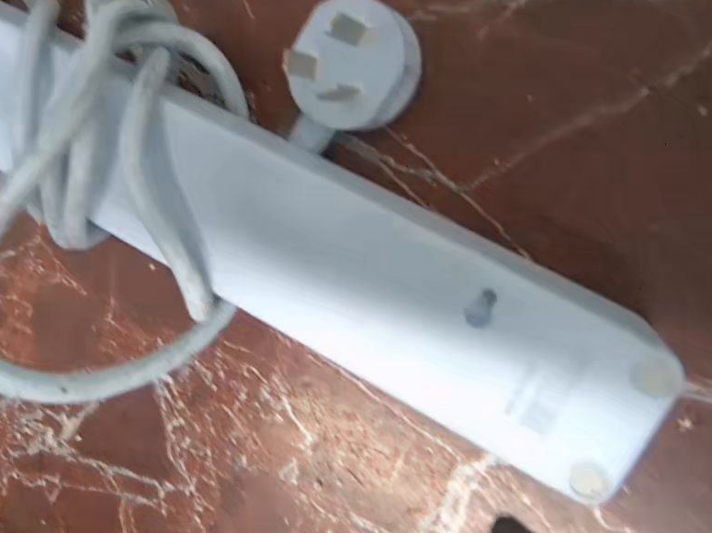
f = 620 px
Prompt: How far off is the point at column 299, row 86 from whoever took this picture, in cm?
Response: 18.2 centimeters.

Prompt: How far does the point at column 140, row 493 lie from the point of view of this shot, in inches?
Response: 9.1 inches.

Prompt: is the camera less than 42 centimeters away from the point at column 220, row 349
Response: Yep.

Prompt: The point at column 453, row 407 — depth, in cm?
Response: 17.4 centimeters.

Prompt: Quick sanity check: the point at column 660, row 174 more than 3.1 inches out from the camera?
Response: Yep.

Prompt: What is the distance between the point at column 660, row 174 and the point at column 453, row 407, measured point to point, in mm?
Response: 80 millimeters.

